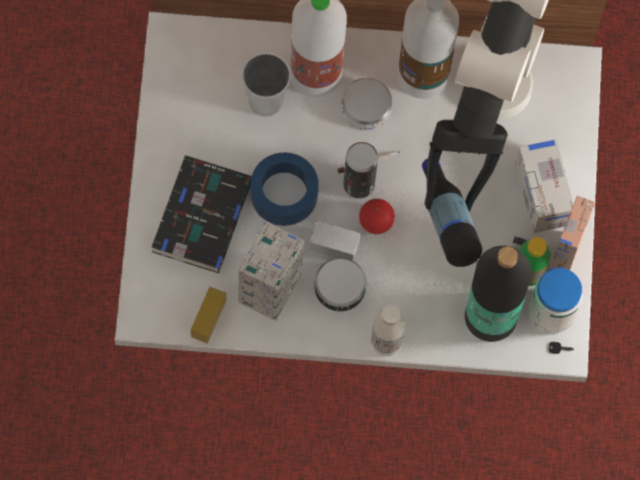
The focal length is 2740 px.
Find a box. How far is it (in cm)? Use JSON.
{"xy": [544, 185], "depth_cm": 451.8}
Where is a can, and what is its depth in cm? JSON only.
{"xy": [360, 170], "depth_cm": 446.4}
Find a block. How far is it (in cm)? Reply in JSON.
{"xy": [208, 315], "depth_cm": 447.1}
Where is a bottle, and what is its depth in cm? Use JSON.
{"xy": [536, 257], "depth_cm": 444.1}
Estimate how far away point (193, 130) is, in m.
4.621
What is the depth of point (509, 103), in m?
4.613
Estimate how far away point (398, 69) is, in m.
4.637
